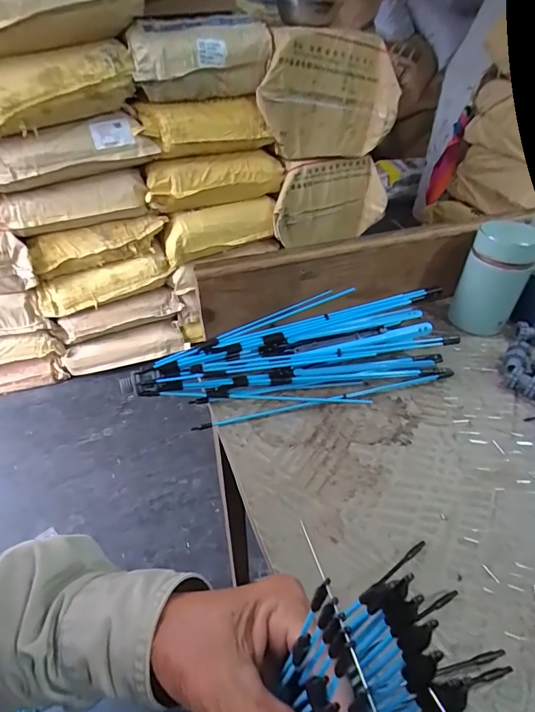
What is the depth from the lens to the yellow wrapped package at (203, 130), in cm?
124.3
